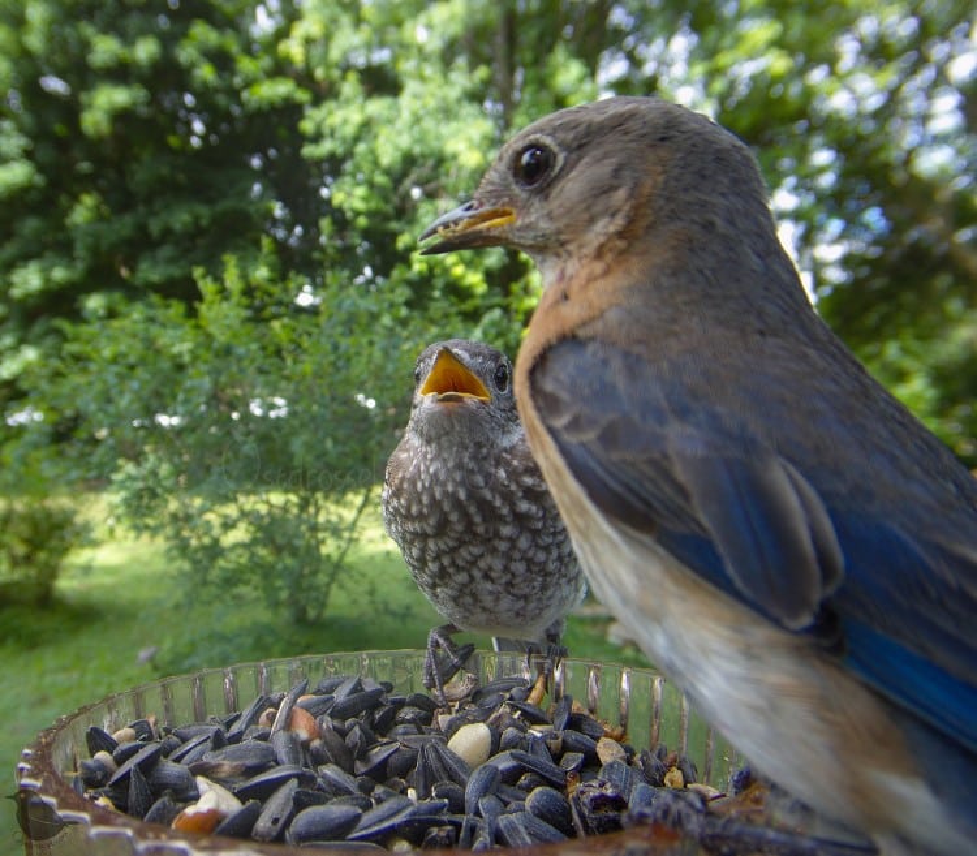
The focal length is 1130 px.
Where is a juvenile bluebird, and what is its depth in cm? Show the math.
Pixel: (478, 511)
Edges: (442, 342), (504, 646)
Size in the image = √((504 - 442)² + (646 - 342)²) = 310 px
Actual size ≈ 8.5 cm
Depth = focal length × actual size / size in the image = 1130 × 8.5 / 310 = 31.0 cm
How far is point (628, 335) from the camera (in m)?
0.21
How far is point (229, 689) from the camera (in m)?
0.28
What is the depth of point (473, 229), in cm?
24.4
